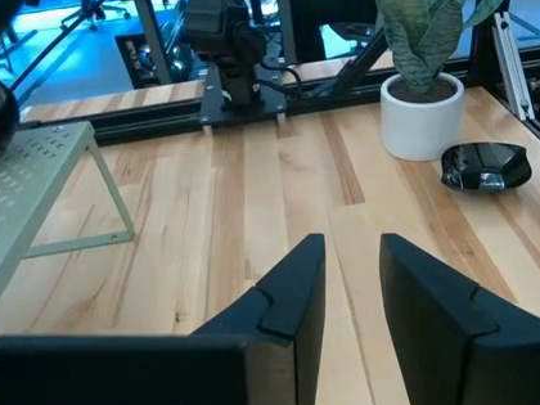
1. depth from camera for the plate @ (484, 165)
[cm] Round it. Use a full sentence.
The depth of the plate @ (484, 165) is 43 cm.
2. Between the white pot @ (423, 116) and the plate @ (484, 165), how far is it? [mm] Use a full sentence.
A string stretched from the plate @ (484, 165) to the white pot @ (423, 116) would measure 83 mm.
